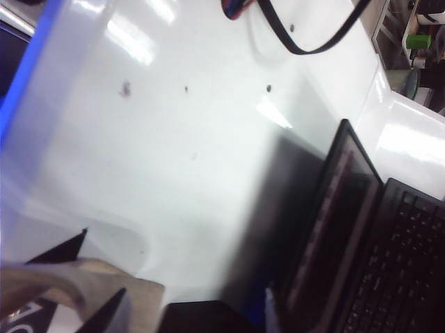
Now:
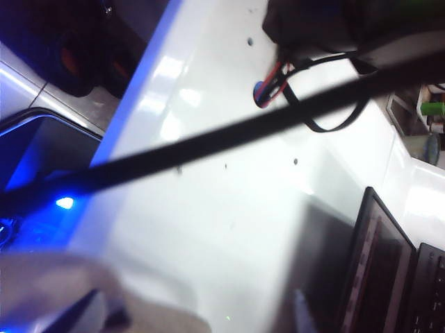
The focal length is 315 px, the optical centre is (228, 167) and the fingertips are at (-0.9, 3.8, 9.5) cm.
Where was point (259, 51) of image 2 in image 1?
out of view
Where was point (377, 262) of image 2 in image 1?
[344, 196]
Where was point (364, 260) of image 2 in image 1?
[331, 194]
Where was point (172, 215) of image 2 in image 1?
[119, 143]
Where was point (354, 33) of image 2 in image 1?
out of view
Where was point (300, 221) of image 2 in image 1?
[270, 153]
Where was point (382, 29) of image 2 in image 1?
out of view
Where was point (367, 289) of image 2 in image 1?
[331, 222]
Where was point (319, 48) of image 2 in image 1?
out of view
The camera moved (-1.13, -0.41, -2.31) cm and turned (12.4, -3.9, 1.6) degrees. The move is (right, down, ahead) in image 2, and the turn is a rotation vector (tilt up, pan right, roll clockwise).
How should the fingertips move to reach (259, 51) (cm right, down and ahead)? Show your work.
Match in image 1: out of view, so can't triangulate
Estimated depth ~ 23.0 cm
Right of the camera = (x - centre x) * depth / focal length = (259 - 228) * 23.0 / 315 = 2.3 cm
Down from the camera = (y - centre y) * depth / focal length = (51 - 167) * 23.0 / 315 = -8.5 cm
From the fingertips = (right, down, depth) - fingertips = (2.3, -8.5, 23.0) - (-0.9, 3.8, 9.5) = (3.2, -12.3, 13.5) cm
Would the fingertips close on that exact spot? no
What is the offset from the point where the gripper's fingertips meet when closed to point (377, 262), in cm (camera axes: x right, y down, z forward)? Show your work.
Match in image 1: (344, 196)
Lens distortion: small
Corrected for the turn = (344, 196) rotated by (-12.4, 3.9, -1.6) degrees = (377, 265)
Shift in y = 265 - 262 = 3 px, too small to triangulate
Estimated depth ~ 30.9 cm
Right of the camera = (x - centre x) * depth / focal length = (377 - 228) * 30.9 / 315 = 14.6 cm
Down from the camera = (y - centre y) * depth / focal length = (262 - 167) * 30.9 / 315 = 9.3 cm
From the fingertips = (right, down, depth) - fingertips = (14.6, 9.3, 30.9) - (-0.9, 3.8, 9.5) = (15.5, 5.5, 21.4) cm
Would the fingertips close on that exact spot? no
